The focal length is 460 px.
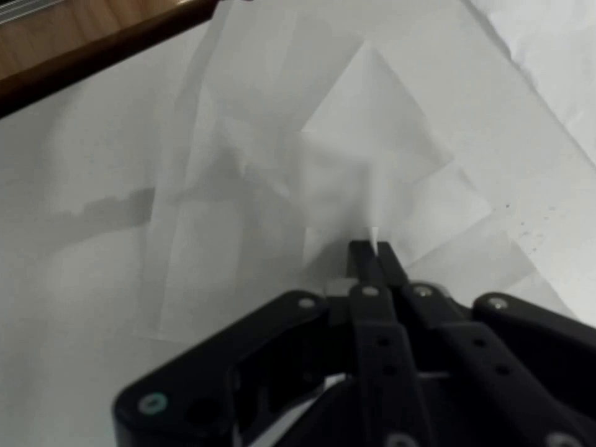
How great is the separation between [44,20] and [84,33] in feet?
0.09

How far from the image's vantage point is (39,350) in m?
0.16

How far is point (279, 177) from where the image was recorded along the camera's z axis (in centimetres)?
17.5

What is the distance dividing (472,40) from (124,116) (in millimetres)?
154

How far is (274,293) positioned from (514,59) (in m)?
0.15

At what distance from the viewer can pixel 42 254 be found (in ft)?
0.55

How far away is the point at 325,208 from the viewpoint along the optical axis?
171 mm

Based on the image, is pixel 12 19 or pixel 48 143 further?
pixel 12 19

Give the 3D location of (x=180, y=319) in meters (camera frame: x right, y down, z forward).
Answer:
(-0.044, 0.036, 0.169)

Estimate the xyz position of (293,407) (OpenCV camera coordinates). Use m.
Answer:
(-0.001, 0.047, 0.117)

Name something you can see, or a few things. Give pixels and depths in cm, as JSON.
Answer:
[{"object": "towel", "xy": [333, 179], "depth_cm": 17.1}]

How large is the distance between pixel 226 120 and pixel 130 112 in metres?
0.04

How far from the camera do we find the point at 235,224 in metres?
0.18

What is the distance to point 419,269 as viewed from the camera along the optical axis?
17.0 centimetres

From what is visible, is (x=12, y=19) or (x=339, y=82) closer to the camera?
(x=339, y=82)

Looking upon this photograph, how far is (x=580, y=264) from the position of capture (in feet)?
0.61

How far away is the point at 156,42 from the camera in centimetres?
31.9

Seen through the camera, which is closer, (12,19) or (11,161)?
(11,161)
